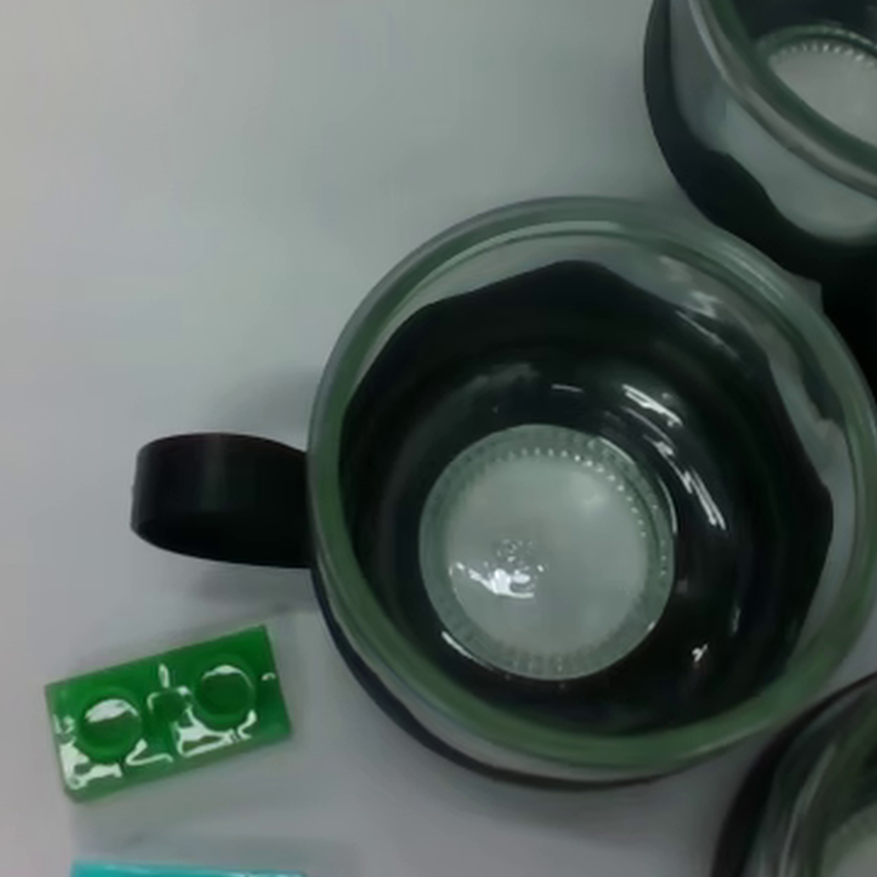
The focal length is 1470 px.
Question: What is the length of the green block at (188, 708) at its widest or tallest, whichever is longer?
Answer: about 3.1 cm

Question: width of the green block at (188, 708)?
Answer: about 1.6 cm

